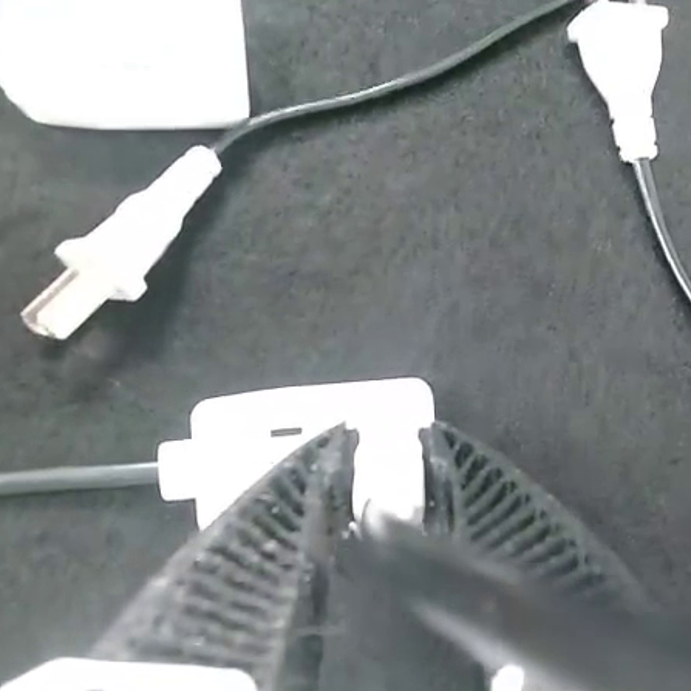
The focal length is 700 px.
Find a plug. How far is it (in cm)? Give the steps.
Position in the image: (108, 263)
Opposite edges: (26, 325), (198, 199)
Apparent size = sqrt((198 - 26)**2 + (325 - 199)**2) = 213 px
Real size ~ 4.4 cm
Distance = focal length * real size / apparent size = 700 * 4.4 / 213 = 14.5 cm
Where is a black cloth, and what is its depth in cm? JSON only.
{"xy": [449, 234], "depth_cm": 17.5}
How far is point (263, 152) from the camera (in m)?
0.17
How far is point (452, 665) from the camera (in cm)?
15.6
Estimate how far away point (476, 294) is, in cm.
17.3
